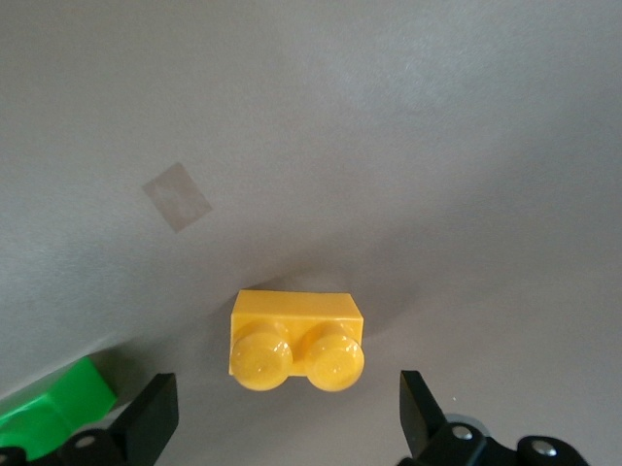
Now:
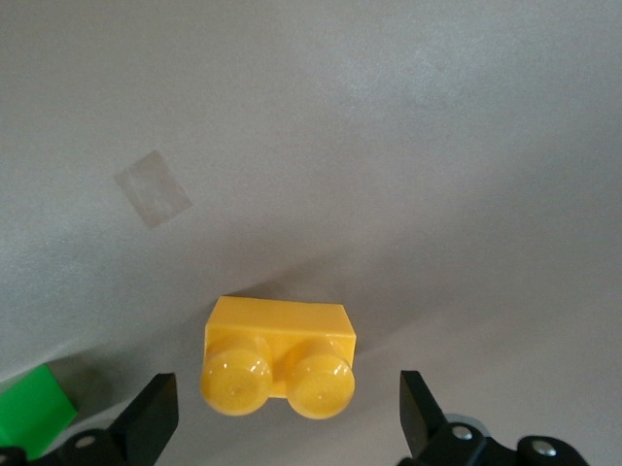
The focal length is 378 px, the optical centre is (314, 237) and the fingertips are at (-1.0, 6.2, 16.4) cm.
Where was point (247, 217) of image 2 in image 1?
[261, 218]
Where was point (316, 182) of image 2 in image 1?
[322, 184]
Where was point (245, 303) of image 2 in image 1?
[263, 295]
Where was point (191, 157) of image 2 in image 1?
[210, 167]
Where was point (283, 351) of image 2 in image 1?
[300, 334]
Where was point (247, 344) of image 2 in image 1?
[268, 328]
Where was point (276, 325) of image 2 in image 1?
[292, 313]
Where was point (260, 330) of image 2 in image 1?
[279, 317]
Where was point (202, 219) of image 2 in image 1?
[222, 222]
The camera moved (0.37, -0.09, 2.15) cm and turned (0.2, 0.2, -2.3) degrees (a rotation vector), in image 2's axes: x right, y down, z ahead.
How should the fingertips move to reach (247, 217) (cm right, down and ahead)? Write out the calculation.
In image 1: (261, 218)
Lens distortion: small, but the shift is too small to rely on once the turn is undone
Depth ~ 18.0 cm
Right of the camera = (x - centre x) * depth / focal length = (247 - 314) * 18.0 / 378 = -3.2 cm
Down from the camera = (y - centre y) * depth / focal length = (217 - 237) * 18.0 / 378 = -1.0 cm
From the fingertips = (right, down, depth) - fingertips = (-3.2, -1.0, 18.0) - (-1.0, 6.2, 16.4) = (-2.2, -7.2, 1.6) cm
Between the fingers? no
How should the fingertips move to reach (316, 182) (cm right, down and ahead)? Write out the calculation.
In image 1: (322, 184)
Lens distortion: small
Corrected for the turn = (322, 184) rotated by (-0.2, -0.2, 2.3) degrees = (323, 186)
Shift in x = 323 - 316 = 7 px, too small to triangulate
Depth ~ 18.1 cm
Right of the camera = (x - centre x) * depth / focal length = (316 - 314) * 18.1 / 378 = 0.1 cm
Down from the camera = (y - centre y) * depth / focal length = (182 - 237) * 18.1 / 378 = -2.6 cm
From the fingertips = (right, down, depth) - fingertips = (0.1, -2.6, 18.1) - (-1.0, 6.2, 16.4) = (1.1, -8.8, 1.7) cm
Between the fingers? no
